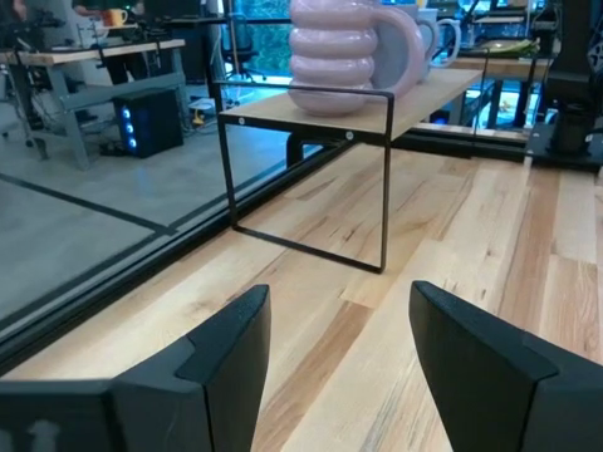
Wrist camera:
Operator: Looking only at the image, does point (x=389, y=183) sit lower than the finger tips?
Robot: no
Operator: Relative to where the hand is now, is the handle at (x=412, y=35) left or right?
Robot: right
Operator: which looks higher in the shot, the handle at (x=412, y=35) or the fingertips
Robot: the handle at (x=412, y=35)
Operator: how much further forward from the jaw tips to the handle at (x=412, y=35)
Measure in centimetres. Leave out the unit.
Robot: 30.8
